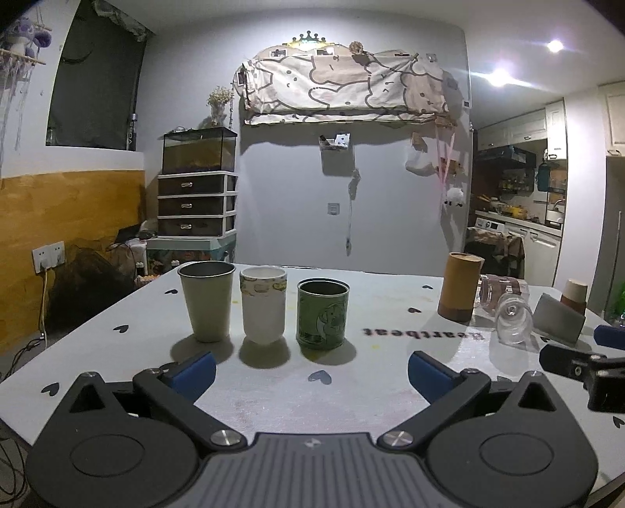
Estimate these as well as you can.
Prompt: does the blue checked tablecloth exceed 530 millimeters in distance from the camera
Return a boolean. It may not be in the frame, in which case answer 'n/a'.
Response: n/a

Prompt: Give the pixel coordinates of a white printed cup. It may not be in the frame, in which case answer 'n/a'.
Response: (263, 305)

